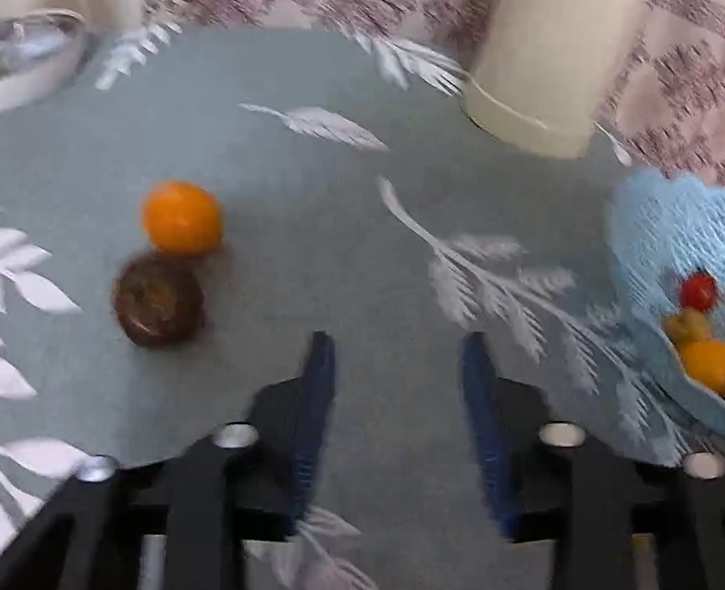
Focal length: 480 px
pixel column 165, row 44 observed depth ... 0.385 meters
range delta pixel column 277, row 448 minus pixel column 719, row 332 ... -0.172 meters
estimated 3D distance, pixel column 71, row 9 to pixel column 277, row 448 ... 0.433 meters
